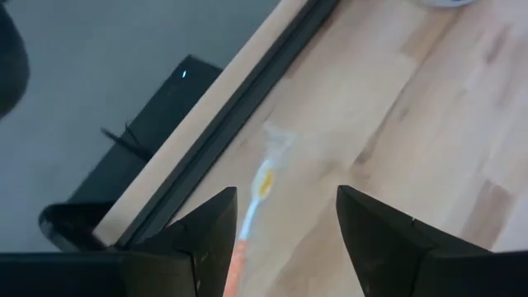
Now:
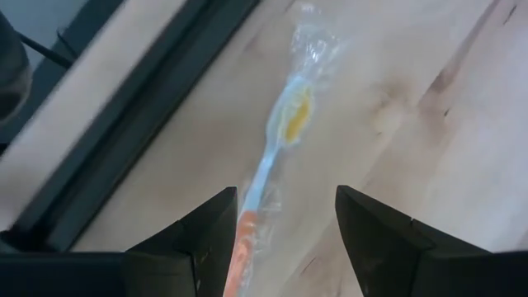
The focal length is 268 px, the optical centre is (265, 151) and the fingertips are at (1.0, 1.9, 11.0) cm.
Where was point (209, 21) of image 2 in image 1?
[219, 134]
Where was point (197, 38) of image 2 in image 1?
[212, 143]
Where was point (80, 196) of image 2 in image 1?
[146, 231]
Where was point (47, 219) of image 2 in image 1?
[130, 243]
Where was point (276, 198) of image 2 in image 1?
[257, 231]
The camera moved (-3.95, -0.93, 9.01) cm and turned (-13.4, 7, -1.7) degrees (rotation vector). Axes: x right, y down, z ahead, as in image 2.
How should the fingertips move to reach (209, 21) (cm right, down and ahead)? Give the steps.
In image 1: (219, 134)
Lens distortion: small
Without the rotation = (219, 134) rotated by (13.4, -7, 1.7) degrees = (183, 65)
Disparity in y = 65 − 21 = 44 px
Pixels from centre = 65 − 151 = -86 px
Depth = (focal length × move down − pixels from centre × move ahead) ÷ disparity = (268 × (-0.93) − (-86) × 9.01) ÷ 44 = (-249.24 − (-774.86)) ÷ 44 = 525.62 ÷ 44 = 11.9 cm
Right of the camera = (x − centre x) × depth ÷ focal length = (209 − 265) × 11.9 ÷ 268 = -2.5 cm
Down from the camera = (y − centre y) × depth ÷ focal length = (21 − 151) × 11.9 ÷ 268 = -5.8 cm
From the fingertips = (right, down, depth) − fingertips = (-2.5, -5.8, 11.9) − (1.0, 1.9, 11.0) = (-3.5, -7.7, 0.9) cm
If I closed now, would that point be between the fingertips? no
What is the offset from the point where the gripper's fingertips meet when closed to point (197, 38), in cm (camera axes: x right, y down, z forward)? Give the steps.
In image 1: (212, 143)
Lens distortion: small
Without the rotation = (212, 143) rotated by (13.4, -7, 1.7) degrees = (175, 75)
Disparity in y = 75 − 38 = 37 px
Pixels from centre = 75 − 151 = -76 px
Depth = (focal length × move down − pixels from centre × move ahead) ÷ disparity = (268 × (-0.93) − (-76) × 9.01) ÷ 37 = (-249.24 − (-684.76)) ÷ 37 = 435.52 ÷ 37 = 11.8 cm
Right of the camera = (x − centre x) × depth ÷ focal length = (197 − 265) × 11.8 ÷ 268 = -3.0 cm
Down from the camera = (y − centre y) × depth ÷ focal length = (38 − 151) × 11.8 ÷ 268 = -5.0 cm
From the fingertips = (right, down, depth) − fingertips = (-3.0, -5.0, 11.8) − (1.0, 1.9, 11.0) = (-4.0, -6.9, 0.8) cm
If I closed now, would that point be between the fingertips? no
